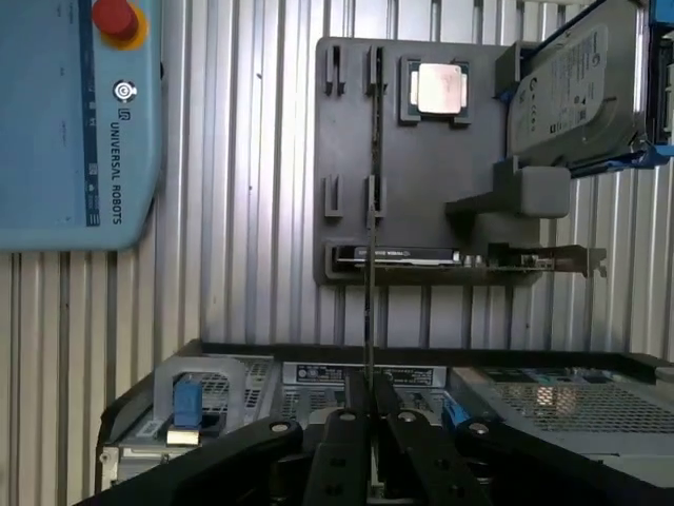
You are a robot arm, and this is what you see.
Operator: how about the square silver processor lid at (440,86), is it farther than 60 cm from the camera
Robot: No
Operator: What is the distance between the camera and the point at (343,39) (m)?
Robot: ~0.362 m
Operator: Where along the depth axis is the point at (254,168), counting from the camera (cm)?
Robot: ~36.4 cm
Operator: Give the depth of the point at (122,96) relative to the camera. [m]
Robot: ~0.319 m
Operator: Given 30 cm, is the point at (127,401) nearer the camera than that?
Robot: Yes
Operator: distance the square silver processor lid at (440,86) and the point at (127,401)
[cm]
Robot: ~32.8 cm
